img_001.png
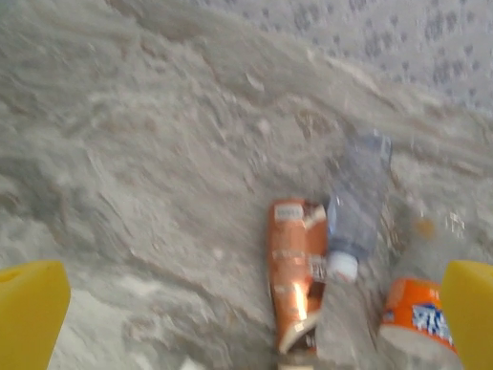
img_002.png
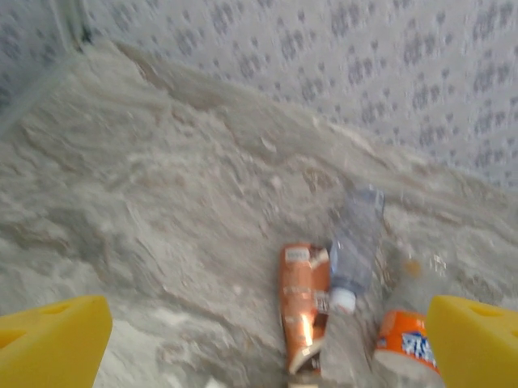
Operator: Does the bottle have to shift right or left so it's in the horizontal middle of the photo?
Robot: left
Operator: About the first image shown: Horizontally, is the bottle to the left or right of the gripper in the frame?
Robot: right
